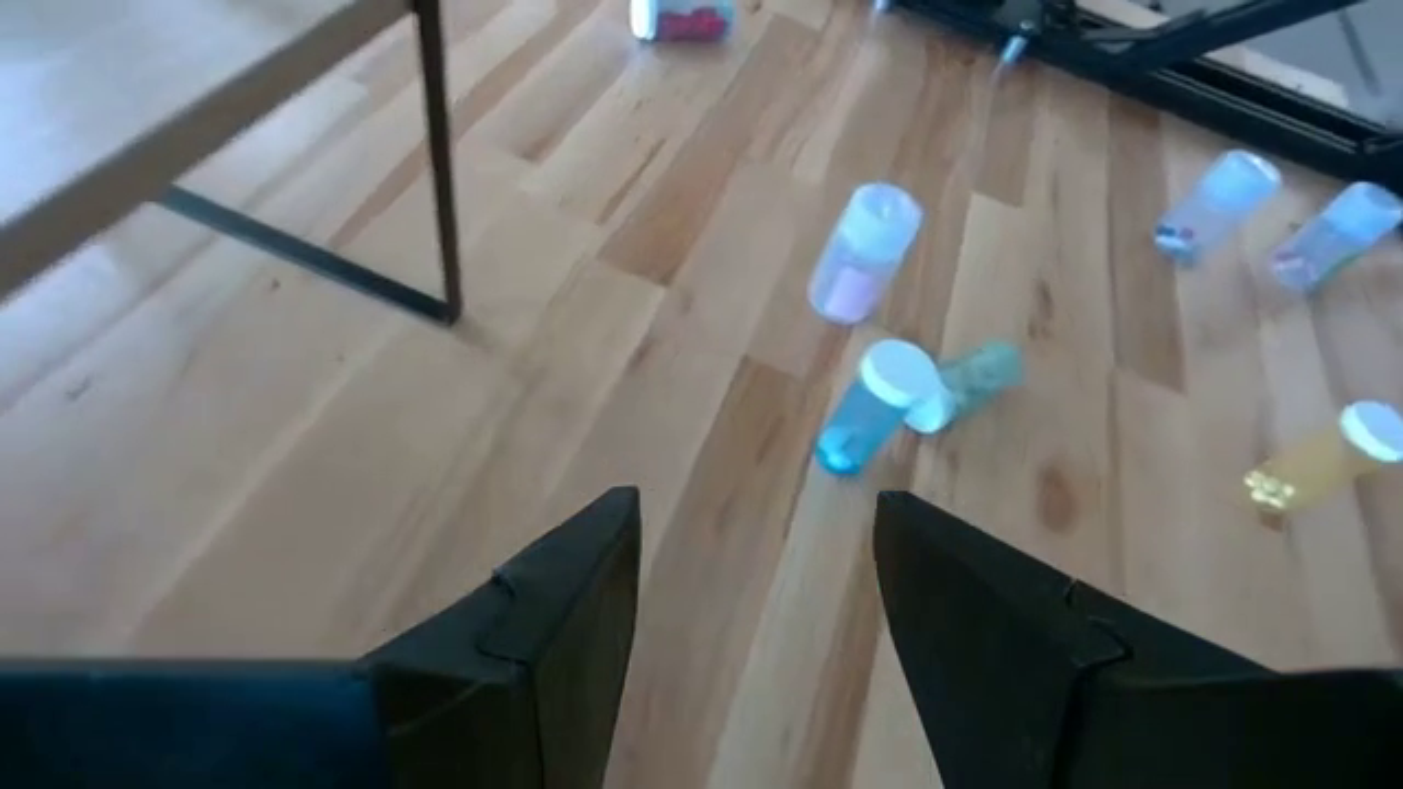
After a 180-degree roll of the camera about its lens axis, is the yellow bottle located at (1355, 446) pictured to the left or right of the blue bottle located at (899, 380)?
(A) left
(B) right
(A)
To start with the rightmost of the two items in the image, which should the arm pick up, the yellow bottle located at (1355, 446) or the blue bottle located at (899, 380)?
(A) the yellow bottle
(B) the blue bottle
(A)
